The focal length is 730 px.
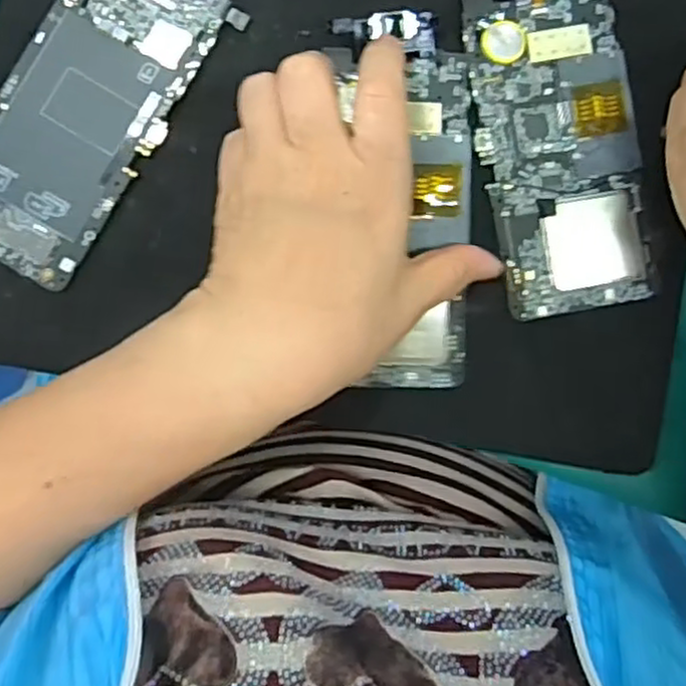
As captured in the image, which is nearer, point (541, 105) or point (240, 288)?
point (240, 288)

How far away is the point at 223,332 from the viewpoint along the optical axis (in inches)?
10.45

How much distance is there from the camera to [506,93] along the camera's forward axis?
32.7cm

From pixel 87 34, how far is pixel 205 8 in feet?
0.184

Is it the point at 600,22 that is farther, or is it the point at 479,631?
the point at 600,22

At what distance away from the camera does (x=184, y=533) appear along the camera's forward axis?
29.8 cm

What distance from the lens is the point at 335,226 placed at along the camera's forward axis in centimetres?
27.6

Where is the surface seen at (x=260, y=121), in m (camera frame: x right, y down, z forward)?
(-0.033, -0.091, 0.286)

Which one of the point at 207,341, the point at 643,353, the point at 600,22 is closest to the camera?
the point at 207,341

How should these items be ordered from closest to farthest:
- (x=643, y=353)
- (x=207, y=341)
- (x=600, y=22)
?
(x=207, y=341) → (x=600, y=22) → (x=643, y=353)

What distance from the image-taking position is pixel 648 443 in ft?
1.180

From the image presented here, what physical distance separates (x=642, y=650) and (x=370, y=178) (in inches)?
7.41

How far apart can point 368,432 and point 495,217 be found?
126mm

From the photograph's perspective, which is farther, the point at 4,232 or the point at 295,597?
the point at 4,232

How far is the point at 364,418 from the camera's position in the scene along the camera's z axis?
1.250 ft

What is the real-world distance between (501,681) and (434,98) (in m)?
0.232

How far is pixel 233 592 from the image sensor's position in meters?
0.272

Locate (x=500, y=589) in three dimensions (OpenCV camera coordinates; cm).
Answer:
(5.8, 8.5, 28.4)

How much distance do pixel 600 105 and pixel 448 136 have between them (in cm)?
7.3

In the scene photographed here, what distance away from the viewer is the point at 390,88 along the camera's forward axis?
274 mm

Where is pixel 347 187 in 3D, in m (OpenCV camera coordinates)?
(0.002, -0.061, 0.277)

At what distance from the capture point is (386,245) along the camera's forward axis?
0.281m

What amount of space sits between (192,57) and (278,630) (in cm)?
23.8
